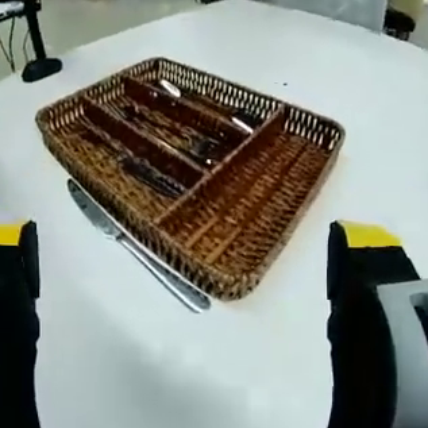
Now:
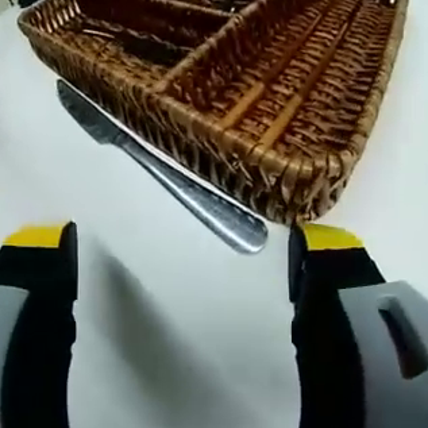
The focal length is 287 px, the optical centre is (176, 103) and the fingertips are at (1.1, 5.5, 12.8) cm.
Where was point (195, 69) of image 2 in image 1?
[176, 210]
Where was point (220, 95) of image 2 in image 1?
[190, 220]
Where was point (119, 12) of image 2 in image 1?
[120, 134]
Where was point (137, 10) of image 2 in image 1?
[135, 139]
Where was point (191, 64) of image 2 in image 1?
[174, 208]
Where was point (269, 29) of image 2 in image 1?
[229, 173]
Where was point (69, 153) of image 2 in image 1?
[80, 239]
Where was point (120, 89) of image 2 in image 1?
[127, 213]
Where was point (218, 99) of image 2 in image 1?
[188, 221]
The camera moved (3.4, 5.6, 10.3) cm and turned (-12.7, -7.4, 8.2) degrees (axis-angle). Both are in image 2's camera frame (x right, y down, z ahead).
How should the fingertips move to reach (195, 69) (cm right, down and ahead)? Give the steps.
Same point in image 1: (176, 210)
Lens distortion: too large to triangulate
Depth ≈ 15.8 cm
Right of the camera = (x - centre x) · depth / focal length = (195 - 176) · 15.8 / 287 = 1.0 cm
Down from the camera = (y - centre y) · depth / focal length = (69 - 103) · 15.8 / 287 = -1.9 cm
From the fingertips = (right, down, depth) - fingertips = (1.0, -1.9, 15.8) - (1.1, 5.5, 12.8) = (-0.1, -7.4, 3.0) cm
Between the fingers? no
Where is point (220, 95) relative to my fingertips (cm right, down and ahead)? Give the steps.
Same point in image 1: (190, 220)
Lens distortion: too large to triangulate
Depth ≈ 18.6 cm
Right of the camera = (x - centre x) · depth / focal length = (220 - 176) · 18.6 / 287 = 2.9 cm
Down from the camera = (y - centre y) · depth / focal length = (95 - 103) · 18.6 / 287 = -0.5 cm
From the fingertips = (right, down, depth) - fingertips = (2.9, -0.5, 18.6) - (1.1, 5.5, 12.8) = (1.8, -6.0, 5.8) cm
Between the fingers? no
